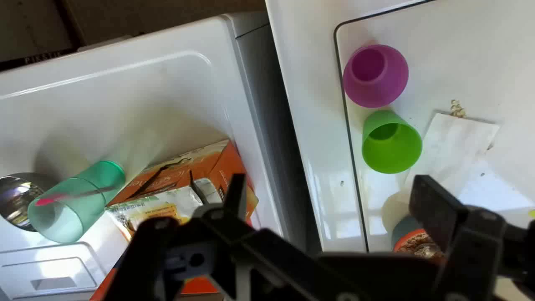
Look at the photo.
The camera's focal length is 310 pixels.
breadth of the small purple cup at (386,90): 8.7 centimeters
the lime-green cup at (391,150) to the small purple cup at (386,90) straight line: 9.4 centimeters
